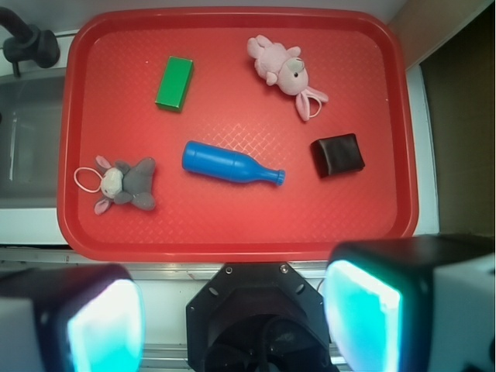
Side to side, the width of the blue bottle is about 30 mm.
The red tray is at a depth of 282 mm.
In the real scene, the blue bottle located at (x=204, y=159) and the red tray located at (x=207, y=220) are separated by 68 mm, point to point.
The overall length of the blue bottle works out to 107 mm.
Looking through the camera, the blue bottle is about 260 mm away.
